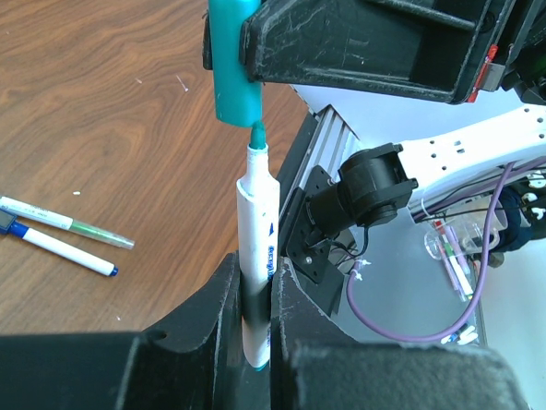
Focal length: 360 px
> Please tell me the depth of the spot at (512, 31) as seen from the camera. No need to be exact.
5 inches
> Determine the distance from the spot at (469, 266) to the spot at (169, 124). No need to be exact.
30 inches
> please estimate depth for the spot at (445, 117)
No need to be exact.
26 inches
> distance from camera to the spot at (169, 124)? No need to be exact.
16 inches
> How far does the spot at (204, 152) sit from the spot at (363, 312)? No need to be exact.
12 inches
> how much deeper in the frame is the spot at (443, 249) than the spot at (204, 152)
No need to be exact.
14 inches
> Please report the distance between the lens and the spot at (469, 266). No need to be exact.
33 inches
